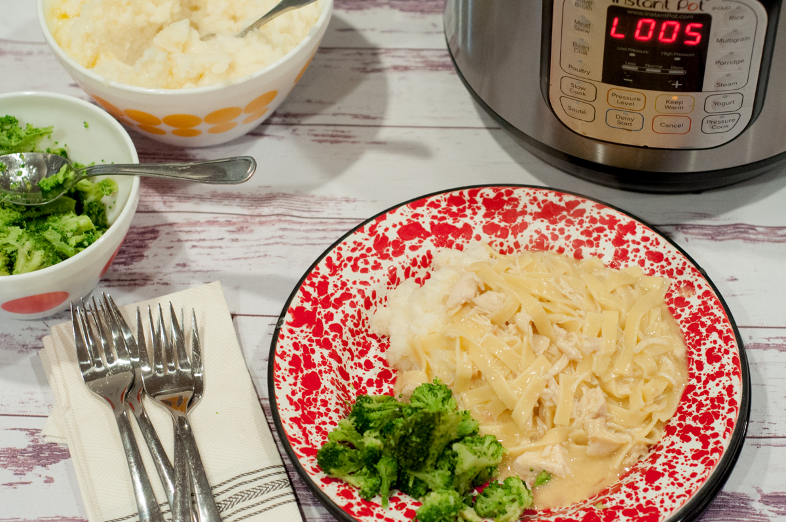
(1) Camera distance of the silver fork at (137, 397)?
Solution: 0.589 metres.
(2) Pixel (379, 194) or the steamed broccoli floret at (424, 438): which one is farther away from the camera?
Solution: Pixel (379, 194).
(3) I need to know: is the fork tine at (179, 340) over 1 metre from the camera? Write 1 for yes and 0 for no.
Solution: 0
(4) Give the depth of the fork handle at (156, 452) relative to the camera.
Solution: 0.566 metres.
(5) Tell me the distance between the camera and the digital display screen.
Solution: 0.558 metres.
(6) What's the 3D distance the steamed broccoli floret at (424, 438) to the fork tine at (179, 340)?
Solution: 0.165 metres.
